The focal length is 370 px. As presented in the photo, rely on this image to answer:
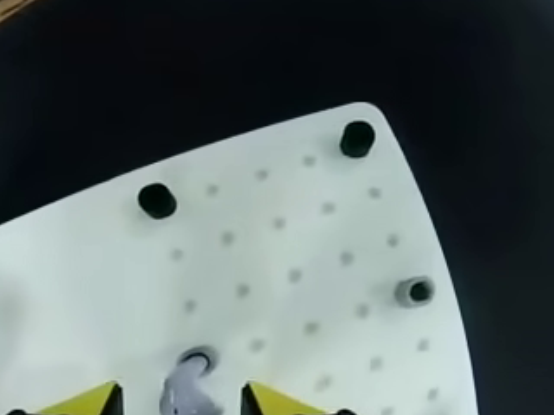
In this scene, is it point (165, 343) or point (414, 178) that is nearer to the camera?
point (165, 343)

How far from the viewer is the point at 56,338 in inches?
4.69

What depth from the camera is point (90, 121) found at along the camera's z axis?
0.157m

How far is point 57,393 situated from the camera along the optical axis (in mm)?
112

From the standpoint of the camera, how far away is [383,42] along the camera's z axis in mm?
173

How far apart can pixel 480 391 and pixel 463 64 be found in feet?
0.520

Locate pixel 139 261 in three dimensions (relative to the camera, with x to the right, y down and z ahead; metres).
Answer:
(-0.051, 0.020, 0.130)

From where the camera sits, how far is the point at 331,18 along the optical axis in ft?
0.583

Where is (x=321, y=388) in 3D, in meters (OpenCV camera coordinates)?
(0.018, 0.062, 0.118)

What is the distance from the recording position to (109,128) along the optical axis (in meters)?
0.156

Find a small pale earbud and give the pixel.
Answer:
(187, 391)

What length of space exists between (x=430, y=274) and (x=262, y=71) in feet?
0.373

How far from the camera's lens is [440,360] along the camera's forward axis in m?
0.122

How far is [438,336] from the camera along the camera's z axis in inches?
4.90

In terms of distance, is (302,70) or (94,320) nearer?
(94,320)

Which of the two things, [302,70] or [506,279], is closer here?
[506,279]

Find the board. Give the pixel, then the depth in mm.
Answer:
(286,234), 135 mm

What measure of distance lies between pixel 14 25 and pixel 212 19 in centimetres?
14.9

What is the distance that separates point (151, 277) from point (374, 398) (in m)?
0.095
